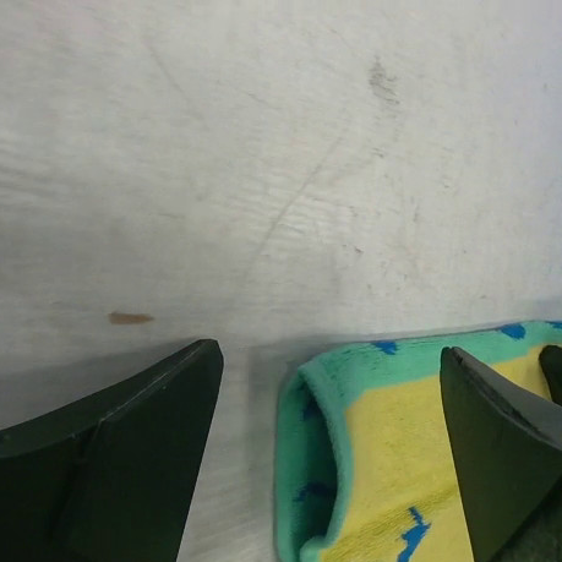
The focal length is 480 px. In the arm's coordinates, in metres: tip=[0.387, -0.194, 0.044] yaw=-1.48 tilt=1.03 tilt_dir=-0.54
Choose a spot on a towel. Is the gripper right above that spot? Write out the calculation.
Towel: pixel (369, 513)
Where the gripper would land: (273, 340)
Offset right in the image: about 0.044 m
Offset up in the image: about -0.080 m
Image right, in the arm's axes = (cos(yaw), sin(yaw)) = (cos(-1.48), sin(-1.48)) = (0.091, -0.996)
Image up, in the arm's axes = (-sin(yaw), cos(yaw)) = (0.996, 0.091)
Move = offset right * image right + offset up * image up = 0.044 * (0.091, -0.996) + (-0.080) * (0.996, 0.091) = (-0.076, -0.051) m
Target = tip + move = (0.387, -0.194) + (-0.076, -0.051) = (0.311, -0.245) m
Length of the move = sqrt((-0.076)^2 + (-0.051)^2) = 0.092 m
Lined up (within 0.02 m)? 0.092 >= 0.02, so no
